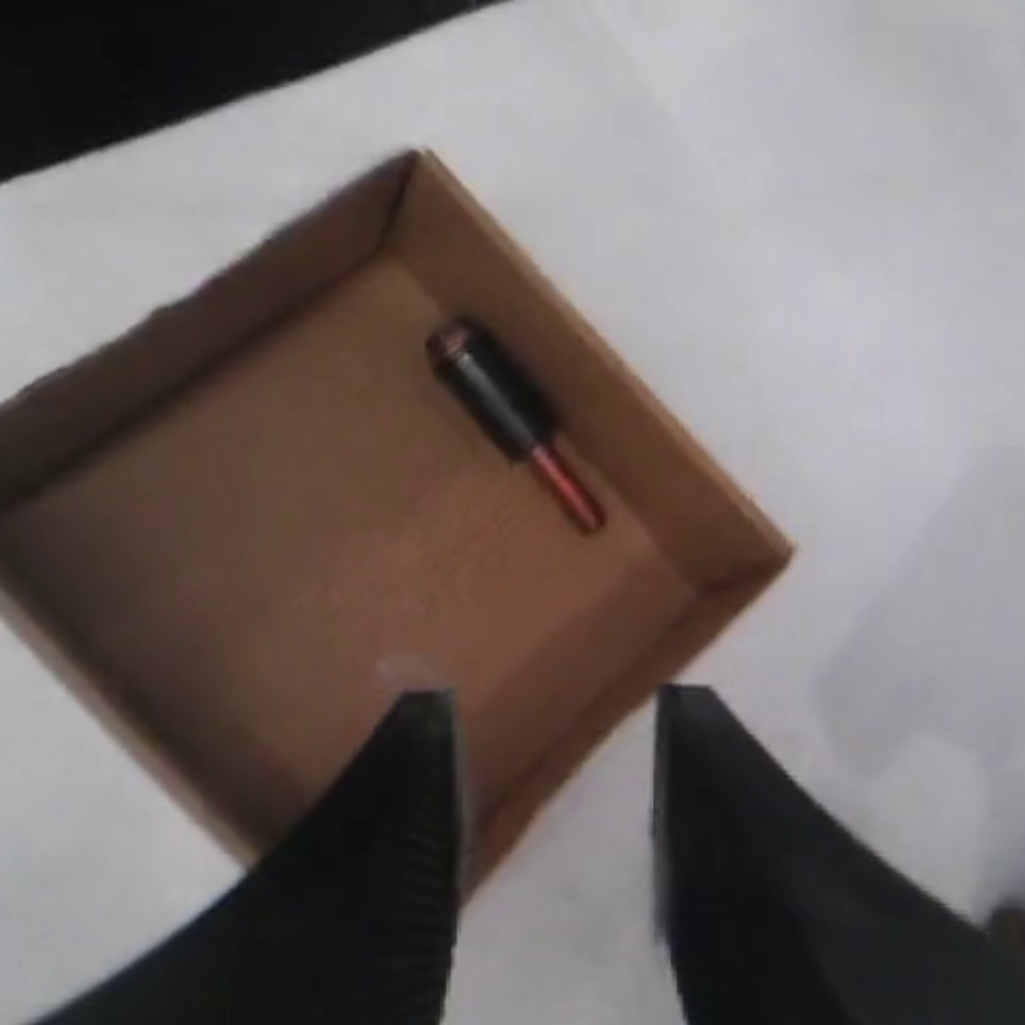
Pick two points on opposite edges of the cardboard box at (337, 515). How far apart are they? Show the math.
Real size ≈ 15.1 cm
Edge pixels: (153, 314), (570, 769)
Size in the image = √((570 - 153)² + (769 - 314)²) = 617 px
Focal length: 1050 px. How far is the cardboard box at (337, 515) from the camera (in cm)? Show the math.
Depth = focal length × real size / size in the image = 1050 × 15.1 / 617 = 25.7 cm
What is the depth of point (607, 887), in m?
0.27
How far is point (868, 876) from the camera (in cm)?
7.7
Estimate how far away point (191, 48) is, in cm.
30.3
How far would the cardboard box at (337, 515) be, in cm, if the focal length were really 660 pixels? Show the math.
Depth = focal length × real size / size in the image = 660 × 15.1 / 617 = 16.2 cm
